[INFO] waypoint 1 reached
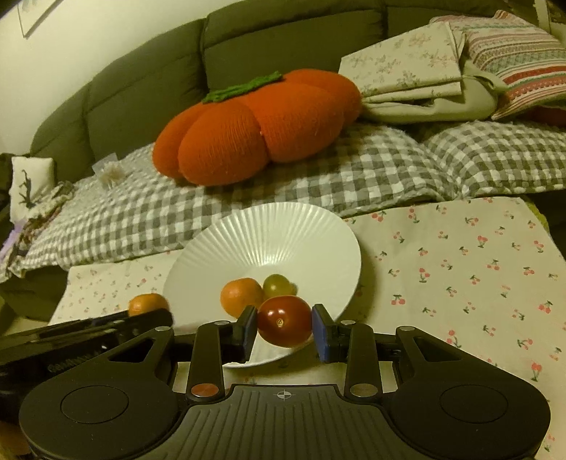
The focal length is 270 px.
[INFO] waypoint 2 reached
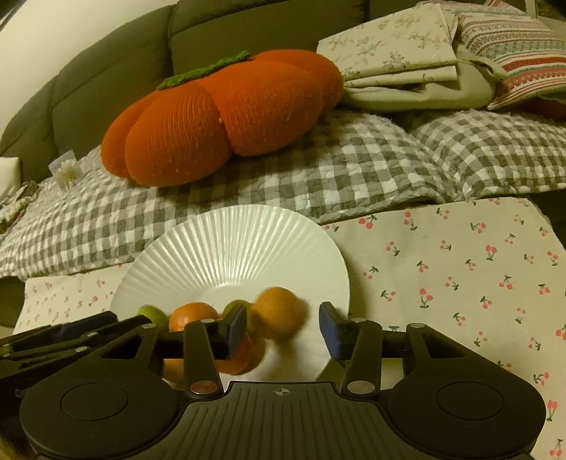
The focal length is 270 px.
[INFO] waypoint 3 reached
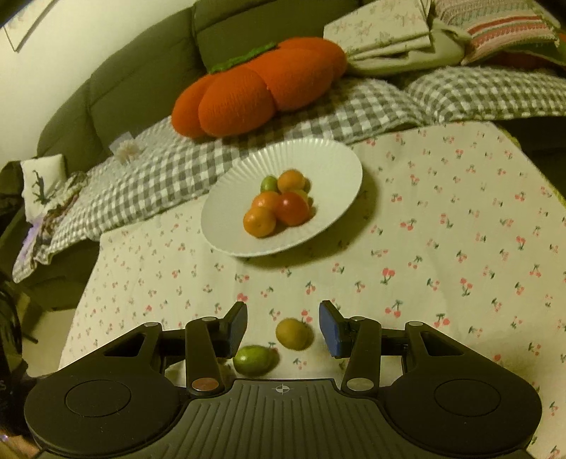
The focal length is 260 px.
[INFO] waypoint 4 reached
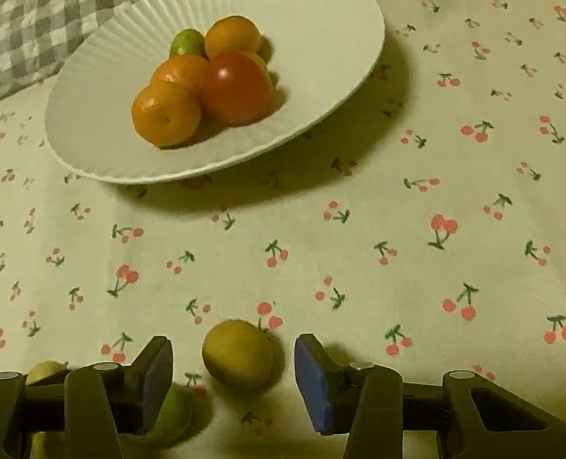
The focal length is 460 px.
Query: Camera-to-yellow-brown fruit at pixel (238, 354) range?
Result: 166 millimeters
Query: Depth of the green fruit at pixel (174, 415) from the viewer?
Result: 159 millimeters
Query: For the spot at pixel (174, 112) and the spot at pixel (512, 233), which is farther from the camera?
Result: the spot at pixel (174, 112)
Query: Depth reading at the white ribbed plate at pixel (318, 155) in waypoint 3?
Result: 346 millimeters
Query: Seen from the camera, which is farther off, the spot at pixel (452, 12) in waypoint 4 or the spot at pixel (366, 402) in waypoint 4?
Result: the spot at pixel (452, 12) in waypoint 4
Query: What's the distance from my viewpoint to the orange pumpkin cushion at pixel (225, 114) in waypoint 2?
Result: 249 millimeters
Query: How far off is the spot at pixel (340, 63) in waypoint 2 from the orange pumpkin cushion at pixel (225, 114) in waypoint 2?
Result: 309 millimeters
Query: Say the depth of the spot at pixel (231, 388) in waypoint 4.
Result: 171 millimeters
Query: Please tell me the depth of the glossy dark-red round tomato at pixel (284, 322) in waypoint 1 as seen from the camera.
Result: 131 millimeters
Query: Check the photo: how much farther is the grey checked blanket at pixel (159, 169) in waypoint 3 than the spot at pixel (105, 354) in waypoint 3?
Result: 402 millimeters
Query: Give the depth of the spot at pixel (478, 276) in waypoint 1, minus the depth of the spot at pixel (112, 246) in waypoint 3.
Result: -257 millimeters
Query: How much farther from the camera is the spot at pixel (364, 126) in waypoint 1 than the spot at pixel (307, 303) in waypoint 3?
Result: 206 millimeters
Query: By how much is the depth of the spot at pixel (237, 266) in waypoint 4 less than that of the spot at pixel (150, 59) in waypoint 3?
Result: 508 millimeters
